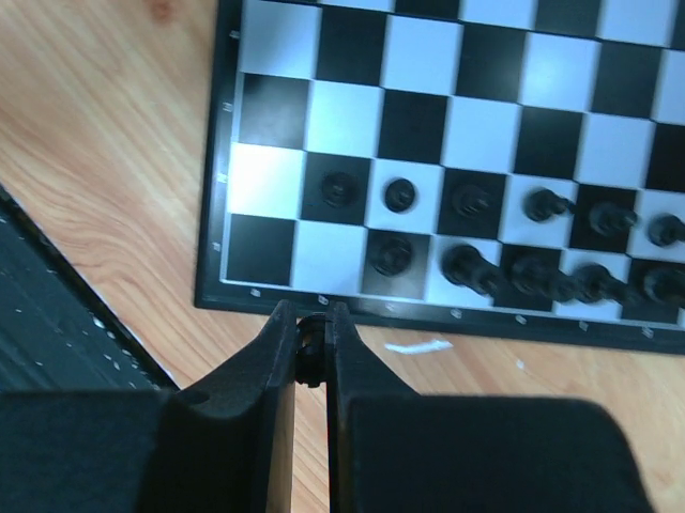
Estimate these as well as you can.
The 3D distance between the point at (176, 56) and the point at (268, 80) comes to 50 millimeters.
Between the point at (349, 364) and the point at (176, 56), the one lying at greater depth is the point at (176, 56).
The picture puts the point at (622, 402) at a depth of 245 millimeters.
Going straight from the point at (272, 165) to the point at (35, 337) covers 149 millimeters.
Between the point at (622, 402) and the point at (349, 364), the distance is 220 millimeters.
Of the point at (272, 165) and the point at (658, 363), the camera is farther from the point at (658, 363).
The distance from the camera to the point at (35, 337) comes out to 227 millimeters.
